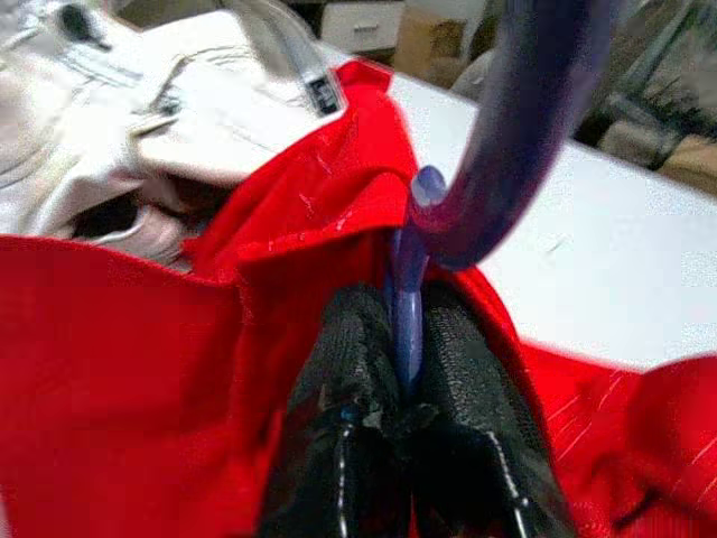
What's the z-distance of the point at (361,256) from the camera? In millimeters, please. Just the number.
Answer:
91
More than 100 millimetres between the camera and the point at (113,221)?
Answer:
yes
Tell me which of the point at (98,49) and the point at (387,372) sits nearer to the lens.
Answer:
point at (387,372)
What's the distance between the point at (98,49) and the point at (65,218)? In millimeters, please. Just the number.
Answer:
91
